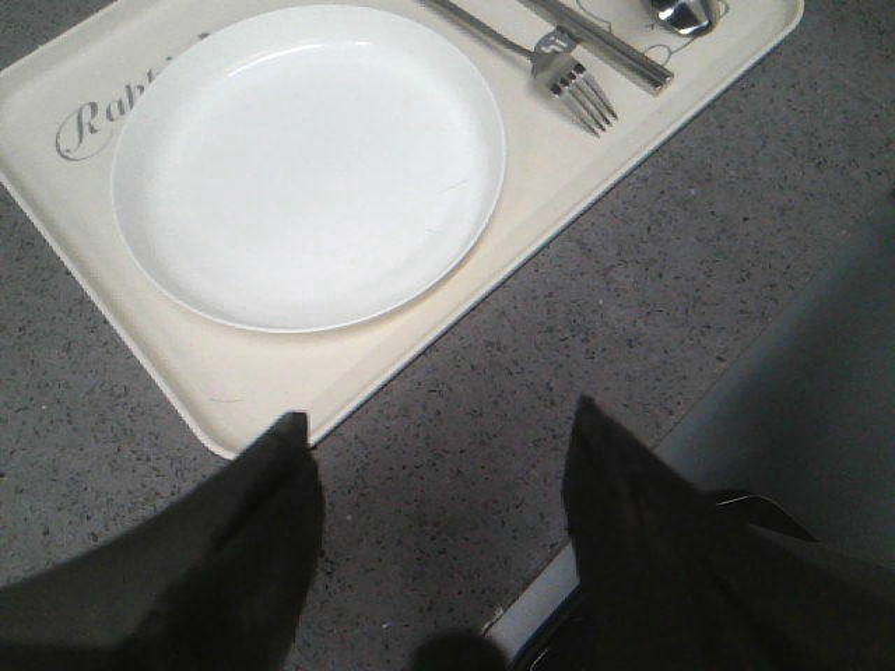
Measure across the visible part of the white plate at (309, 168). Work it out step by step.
True span ≈ 18.3 cm
Edges: (113, 168), (504, 168)
Span in the image = 504 - 113 = 391 px
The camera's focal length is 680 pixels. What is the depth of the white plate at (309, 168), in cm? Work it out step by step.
Depth = focal length · true span / span in the image = 680 · 18.3 / 391 = 31.8 cm
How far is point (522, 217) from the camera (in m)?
0.32
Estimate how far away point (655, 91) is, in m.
0.35
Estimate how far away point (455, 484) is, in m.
0.28
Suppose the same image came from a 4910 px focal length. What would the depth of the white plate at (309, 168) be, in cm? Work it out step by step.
Depth = focal length · true span / span in the image = 4910 · 18.3 / 391 = 229.8 cm
